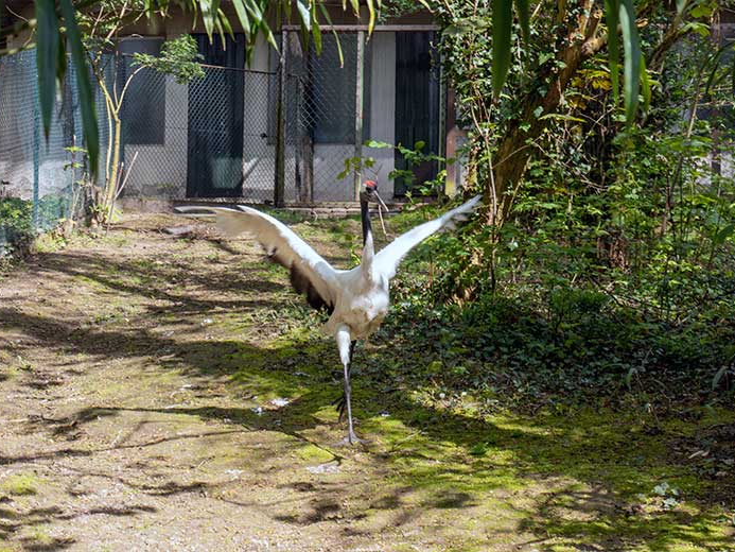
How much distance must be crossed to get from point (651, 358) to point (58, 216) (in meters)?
7.03

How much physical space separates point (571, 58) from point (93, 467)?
4237 mm

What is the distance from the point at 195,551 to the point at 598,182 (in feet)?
16.7

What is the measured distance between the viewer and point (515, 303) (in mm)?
7309

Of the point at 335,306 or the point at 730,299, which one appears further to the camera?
the point at 730,299

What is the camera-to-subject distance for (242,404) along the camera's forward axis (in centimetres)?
621

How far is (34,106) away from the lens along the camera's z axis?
10.2 meters

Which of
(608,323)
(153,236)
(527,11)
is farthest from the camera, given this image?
(153,236)

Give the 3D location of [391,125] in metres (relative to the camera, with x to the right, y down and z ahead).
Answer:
(0.35, -2.13, 14.09)

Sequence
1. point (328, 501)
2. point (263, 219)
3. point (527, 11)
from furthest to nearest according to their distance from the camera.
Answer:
point (263, 219), point (328, 501), point (527, 11)

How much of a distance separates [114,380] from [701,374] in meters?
3.87

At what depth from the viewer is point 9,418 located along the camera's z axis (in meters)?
5.76

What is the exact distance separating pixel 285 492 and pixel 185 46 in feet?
29.1

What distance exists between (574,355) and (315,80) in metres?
8.33

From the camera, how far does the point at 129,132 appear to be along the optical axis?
14.3m

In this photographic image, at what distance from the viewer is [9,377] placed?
21.7 feet

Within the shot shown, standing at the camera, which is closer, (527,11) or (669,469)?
(527,11)

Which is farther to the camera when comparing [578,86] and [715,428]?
[578,86]

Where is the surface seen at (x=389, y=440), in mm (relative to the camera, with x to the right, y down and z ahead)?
(126, 928, 5613)

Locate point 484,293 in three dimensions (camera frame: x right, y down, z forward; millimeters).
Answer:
(873, 131, 7418)

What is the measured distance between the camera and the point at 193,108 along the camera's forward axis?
14233mm

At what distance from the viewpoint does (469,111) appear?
756 centimetres

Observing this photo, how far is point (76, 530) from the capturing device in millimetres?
4179
